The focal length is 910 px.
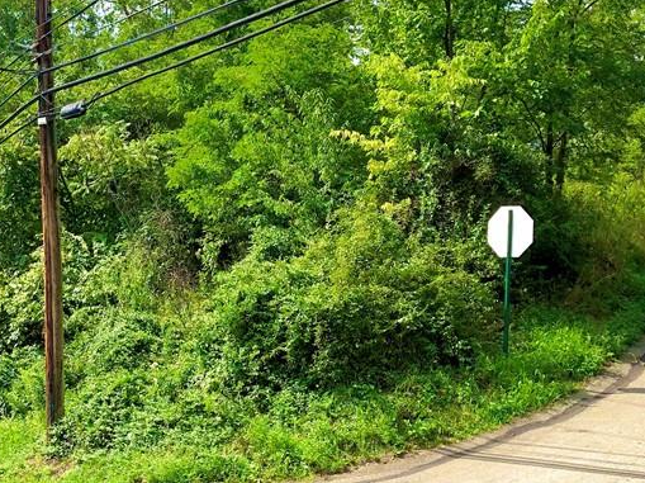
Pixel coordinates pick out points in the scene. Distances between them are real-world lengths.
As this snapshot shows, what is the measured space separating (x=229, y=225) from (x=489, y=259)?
6.19 meters

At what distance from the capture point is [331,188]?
18.9 metres

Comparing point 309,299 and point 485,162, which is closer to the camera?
point 309,299

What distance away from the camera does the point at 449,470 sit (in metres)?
12.0

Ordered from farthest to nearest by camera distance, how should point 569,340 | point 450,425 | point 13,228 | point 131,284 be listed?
point 13,228, point 131,284, point 569,340, point 450,425

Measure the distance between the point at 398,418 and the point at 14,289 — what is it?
1214cm

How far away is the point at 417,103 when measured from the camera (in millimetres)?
17240

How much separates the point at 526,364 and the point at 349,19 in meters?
12.9

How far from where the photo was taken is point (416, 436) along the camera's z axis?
1328 centimetres

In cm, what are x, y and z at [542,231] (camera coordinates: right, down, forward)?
(416, -18, 1813)

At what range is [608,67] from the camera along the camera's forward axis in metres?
19.0

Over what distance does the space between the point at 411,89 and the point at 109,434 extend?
8307mm

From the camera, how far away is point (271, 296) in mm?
15302

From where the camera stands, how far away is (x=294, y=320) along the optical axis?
14.6m

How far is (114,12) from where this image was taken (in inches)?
1240

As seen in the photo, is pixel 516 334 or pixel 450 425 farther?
pixel 516 334

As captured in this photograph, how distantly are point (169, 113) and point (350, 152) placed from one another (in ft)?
29.5

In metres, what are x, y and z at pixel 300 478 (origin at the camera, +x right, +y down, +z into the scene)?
(-0.30, 3.21, 12.35)

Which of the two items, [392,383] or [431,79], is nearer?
[392,383]

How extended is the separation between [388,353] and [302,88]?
7847 millimetres

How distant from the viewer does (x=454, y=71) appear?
16775mm

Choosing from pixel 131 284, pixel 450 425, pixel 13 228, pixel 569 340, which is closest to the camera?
pixel 450 425

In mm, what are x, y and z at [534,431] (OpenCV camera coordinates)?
(2947, 2686, 13290)
